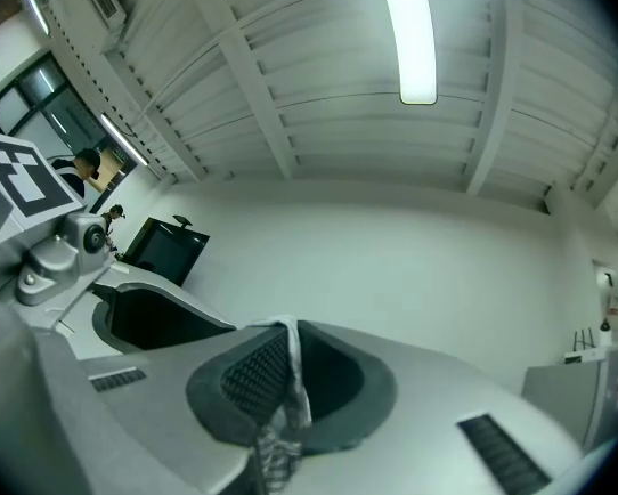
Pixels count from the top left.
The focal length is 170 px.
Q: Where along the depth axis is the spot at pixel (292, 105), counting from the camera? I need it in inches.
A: around 45.9 in
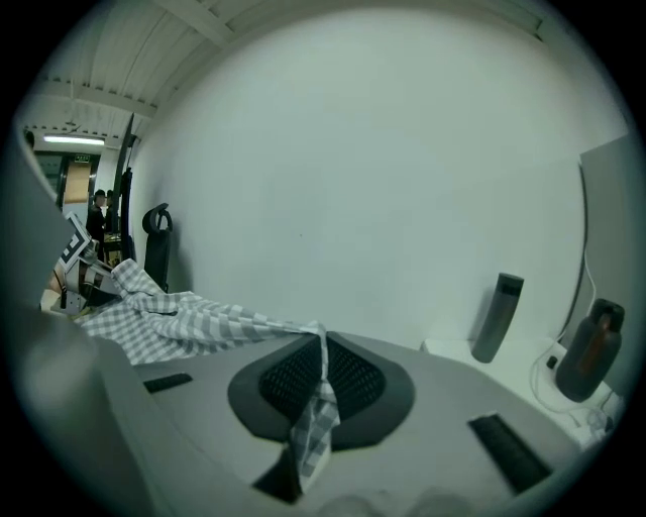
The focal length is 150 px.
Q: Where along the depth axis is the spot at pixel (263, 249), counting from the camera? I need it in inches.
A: around 19.9 in
